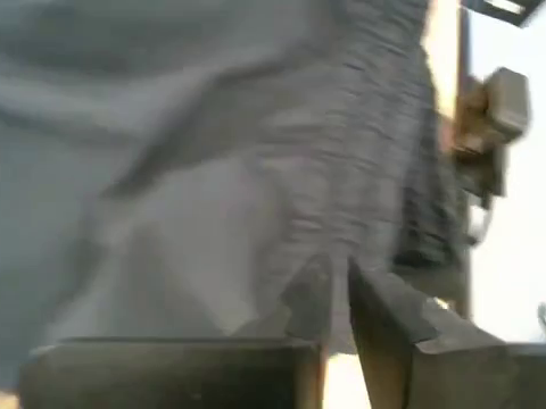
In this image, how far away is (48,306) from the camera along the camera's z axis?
0.161m

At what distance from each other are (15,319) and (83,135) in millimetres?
89

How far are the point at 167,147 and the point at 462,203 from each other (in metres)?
0.182

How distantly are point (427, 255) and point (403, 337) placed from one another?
0.157 meters

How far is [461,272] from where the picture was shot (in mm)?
206

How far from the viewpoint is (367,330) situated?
8.2 centimetres

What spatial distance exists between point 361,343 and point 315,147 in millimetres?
134

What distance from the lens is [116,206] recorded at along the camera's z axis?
0.177 meters

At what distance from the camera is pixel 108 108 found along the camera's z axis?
0.195 m

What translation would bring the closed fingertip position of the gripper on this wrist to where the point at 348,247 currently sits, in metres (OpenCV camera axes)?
(0.022, 0.002, 0.079)

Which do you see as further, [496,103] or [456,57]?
[456,57]

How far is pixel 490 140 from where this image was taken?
216 millimetres

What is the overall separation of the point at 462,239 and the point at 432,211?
0.084 ft

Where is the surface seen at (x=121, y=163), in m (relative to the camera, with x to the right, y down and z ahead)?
(-0.073, -0.020, 0.183)

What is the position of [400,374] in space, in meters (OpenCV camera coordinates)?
(0.023, 0.030, 0.063)

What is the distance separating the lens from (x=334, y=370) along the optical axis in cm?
18.7

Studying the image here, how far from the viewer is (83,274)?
0.166 metres

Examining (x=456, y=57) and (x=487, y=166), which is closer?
(x=487, y=166)

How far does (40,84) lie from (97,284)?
0.373 feet

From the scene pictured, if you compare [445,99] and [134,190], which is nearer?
[134,190]

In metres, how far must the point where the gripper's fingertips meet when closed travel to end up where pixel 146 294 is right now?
0.091

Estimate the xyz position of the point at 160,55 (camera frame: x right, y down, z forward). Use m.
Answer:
(-0.063, -0.085, 0.212)

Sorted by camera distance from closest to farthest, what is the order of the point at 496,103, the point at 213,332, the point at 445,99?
the point at 213,332
the point at 496,103
the point at 445,99

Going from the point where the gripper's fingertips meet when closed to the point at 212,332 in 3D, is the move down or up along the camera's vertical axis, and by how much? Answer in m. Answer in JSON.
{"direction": "down", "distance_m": 0.035}

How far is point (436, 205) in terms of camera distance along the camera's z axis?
0.217m

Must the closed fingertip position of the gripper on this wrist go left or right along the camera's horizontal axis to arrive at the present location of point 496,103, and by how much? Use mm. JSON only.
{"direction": "right", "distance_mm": 116}

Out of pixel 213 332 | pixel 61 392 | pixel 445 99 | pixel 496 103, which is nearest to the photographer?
pixel 61 392
